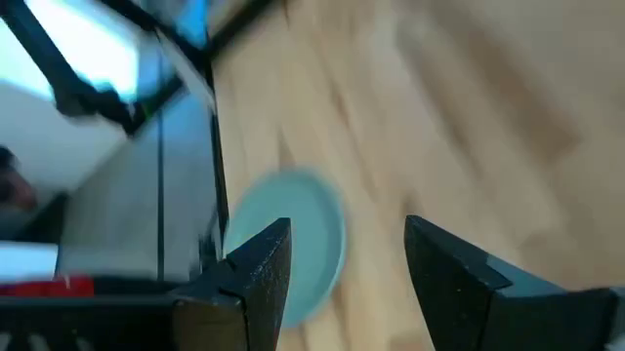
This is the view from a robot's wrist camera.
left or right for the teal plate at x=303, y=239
Left, judging by the image.

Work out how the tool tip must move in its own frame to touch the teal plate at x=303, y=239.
It's 30 mm to the left, 147 mm down and 230 mm forward in the gripper's frame.

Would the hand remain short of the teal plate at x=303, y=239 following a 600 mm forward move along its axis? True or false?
false

